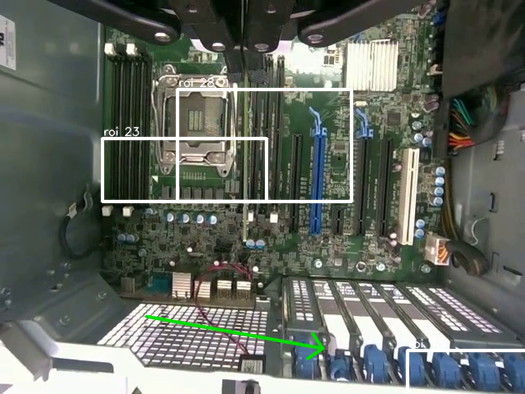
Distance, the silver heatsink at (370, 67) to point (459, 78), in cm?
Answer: approx. 7.2 cm
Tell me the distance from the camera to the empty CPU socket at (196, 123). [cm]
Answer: approx. 30.1 cm
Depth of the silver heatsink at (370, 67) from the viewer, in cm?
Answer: approx. 28.5 cm
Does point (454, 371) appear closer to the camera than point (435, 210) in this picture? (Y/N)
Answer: Y
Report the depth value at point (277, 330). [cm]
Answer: approx. 24.0 cm
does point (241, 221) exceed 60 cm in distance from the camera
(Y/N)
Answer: N
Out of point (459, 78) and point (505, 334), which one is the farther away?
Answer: point (459, 78)
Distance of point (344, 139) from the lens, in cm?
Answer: approx. 29.7 cm
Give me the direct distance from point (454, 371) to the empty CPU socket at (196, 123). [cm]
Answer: approx. 26.7 cm
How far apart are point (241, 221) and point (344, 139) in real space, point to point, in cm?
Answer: approx. 12.3 cm
